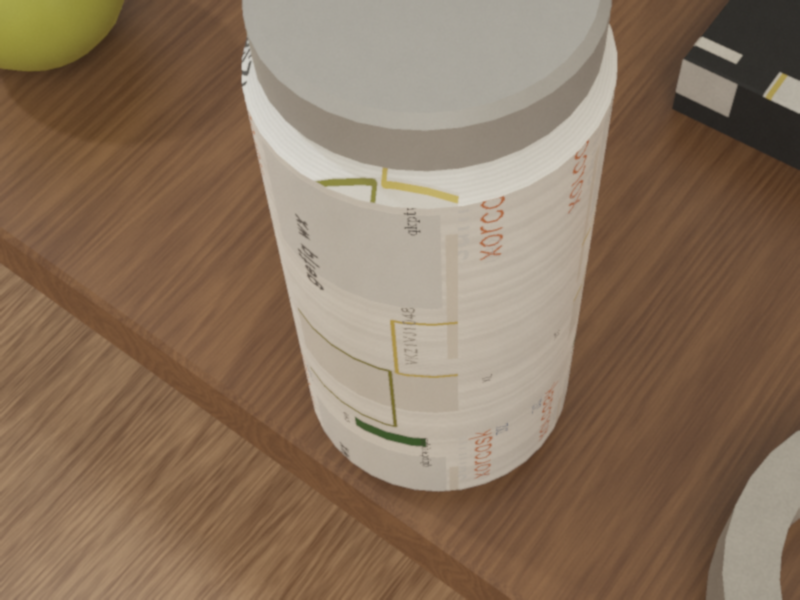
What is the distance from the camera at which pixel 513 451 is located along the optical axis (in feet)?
1.037

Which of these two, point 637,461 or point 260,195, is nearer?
point 637,461

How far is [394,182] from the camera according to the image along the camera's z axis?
0.216m

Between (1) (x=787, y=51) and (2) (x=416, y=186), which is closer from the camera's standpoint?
(2) (x=416, y=186)

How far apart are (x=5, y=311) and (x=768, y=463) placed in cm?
117.6

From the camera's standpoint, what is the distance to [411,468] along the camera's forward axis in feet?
1.028

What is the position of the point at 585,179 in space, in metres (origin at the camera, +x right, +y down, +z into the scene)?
(0.035, -0.023, 0.235)

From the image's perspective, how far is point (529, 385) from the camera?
0.948 ft

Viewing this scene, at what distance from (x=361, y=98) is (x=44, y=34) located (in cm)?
20.8

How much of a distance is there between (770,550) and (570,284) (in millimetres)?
86

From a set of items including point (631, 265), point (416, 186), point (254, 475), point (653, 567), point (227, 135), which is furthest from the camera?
point (254, 475)

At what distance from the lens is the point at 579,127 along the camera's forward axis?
22.2 cm

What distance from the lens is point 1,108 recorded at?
409 millimetres

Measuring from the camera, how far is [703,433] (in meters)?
0.336

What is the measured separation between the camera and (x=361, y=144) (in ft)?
0.686

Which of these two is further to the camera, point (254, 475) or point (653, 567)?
point (254, 475)

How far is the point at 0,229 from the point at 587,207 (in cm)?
21.2

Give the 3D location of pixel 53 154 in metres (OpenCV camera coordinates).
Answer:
(-0.112, -0.047, 0.397)

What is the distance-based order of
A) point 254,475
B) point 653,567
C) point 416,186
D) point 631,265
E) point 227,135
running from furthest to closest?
point 254,475, point 227,135, point 631,265, point 653,567, point 416,186

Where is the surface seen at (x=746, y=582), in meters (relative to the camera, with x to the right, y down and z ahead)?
(0.082, 0.067, 0.289)

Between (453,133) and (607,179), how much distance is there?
0.188 meters

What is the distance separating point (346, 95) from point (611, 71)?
55mm

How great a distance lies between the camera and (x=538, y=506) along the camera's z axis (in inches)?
12.87
